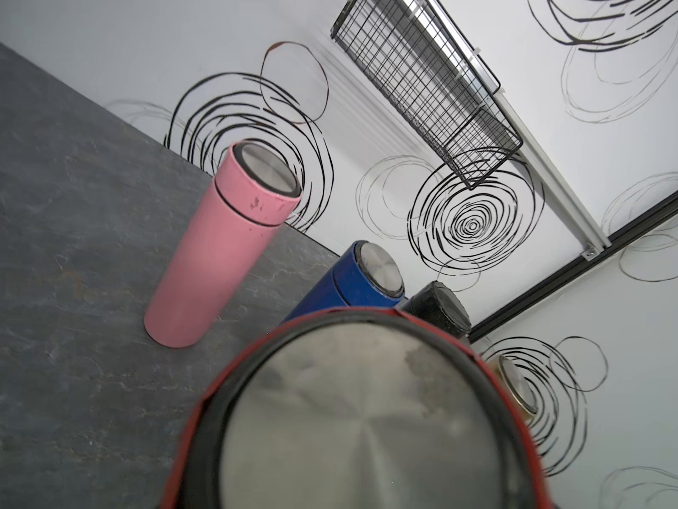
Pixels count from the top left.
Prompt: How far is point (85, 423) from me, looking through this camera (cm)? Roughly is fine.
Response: 25 cm from the camera.

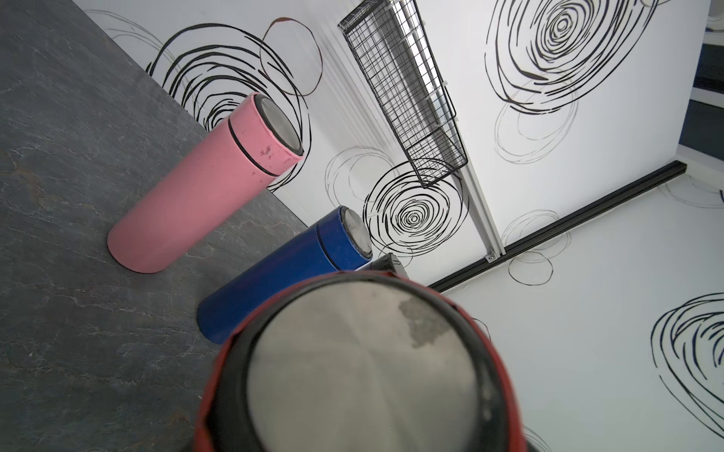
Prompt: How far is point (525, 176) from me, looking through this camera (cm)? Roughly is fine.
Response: 70 cm from the camera.

